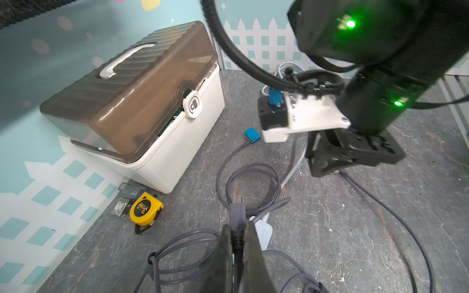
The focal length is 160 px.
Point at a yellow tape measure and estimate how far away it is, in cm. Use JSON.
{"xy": [147, 206], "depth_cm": 34.3}
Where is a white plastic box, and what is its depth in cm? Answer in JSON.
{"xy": [158, 169], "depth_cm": 32.1}
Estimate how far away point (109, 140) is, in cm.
24.4
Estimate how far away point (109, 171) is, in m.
0.42
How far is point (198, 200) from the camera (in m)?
0.36
